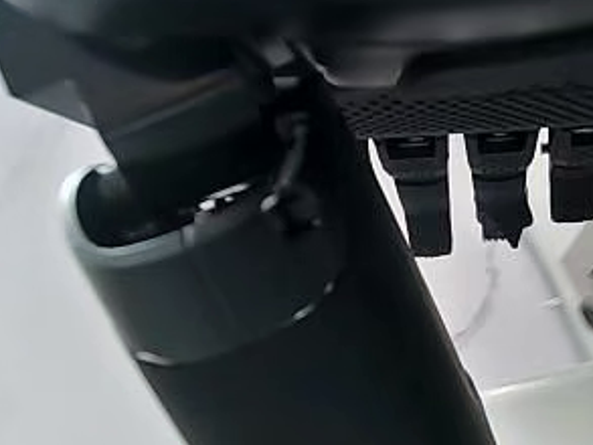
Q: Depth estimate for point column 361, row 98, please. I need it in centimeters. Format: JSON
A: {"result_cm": 6.8}
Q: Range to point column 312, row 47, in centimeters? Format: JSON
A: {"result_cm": 5.6}
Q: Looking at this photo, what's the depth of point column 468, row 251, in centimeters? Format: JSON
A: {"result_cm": 50.1}
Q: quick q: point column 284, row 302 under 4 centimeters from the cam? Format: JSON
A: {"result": false}
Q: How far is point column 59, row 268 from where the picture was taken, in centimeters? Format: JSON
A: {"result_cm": 60.7}
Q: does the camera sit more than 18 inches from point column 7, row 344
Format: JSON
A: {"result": true}
